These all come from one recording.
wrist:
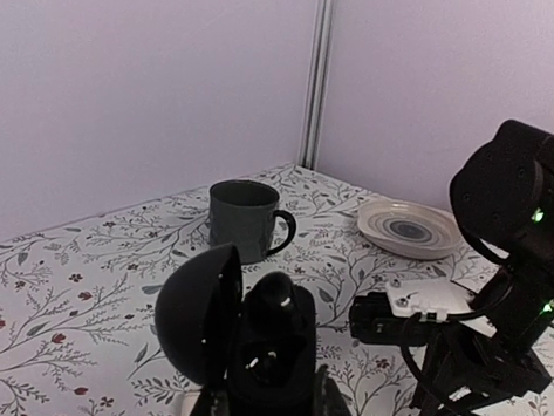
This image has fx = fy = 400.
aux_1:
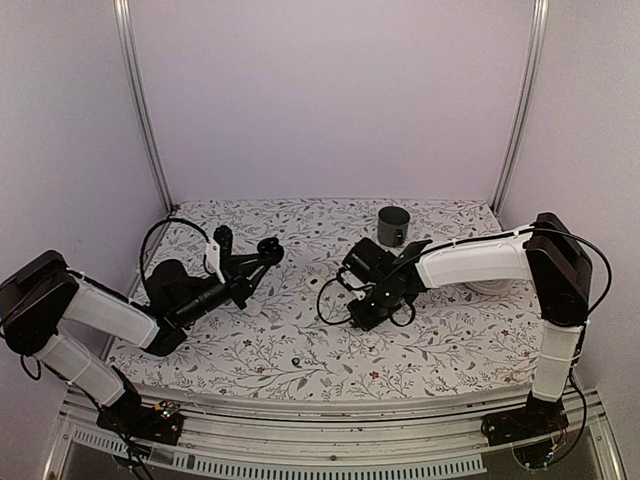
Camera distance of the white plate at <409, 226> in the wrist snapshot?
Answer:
66.2cm
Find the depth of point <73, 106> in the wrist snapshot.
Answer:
49.7cm
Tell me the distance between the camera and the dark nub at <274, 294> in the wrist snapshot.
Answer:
10.0cm
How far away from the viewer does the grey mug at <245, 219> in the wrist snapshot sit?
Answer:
48.0cm
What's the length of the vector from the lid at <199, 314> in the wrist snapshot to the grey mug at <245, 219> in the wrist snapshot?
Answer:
40.0cm
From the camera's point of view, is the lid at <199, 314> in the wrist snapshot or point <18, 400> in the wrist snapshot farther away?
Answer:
point <18, 400> in the wrist snapshot
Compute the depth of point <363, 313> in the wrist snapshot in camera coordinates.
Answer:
23.2cm
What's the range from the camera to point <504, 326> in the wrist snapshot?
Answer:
22.6cm
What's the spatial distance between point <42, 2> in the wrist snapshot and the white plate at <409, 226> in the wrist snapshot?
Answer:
65.8cm
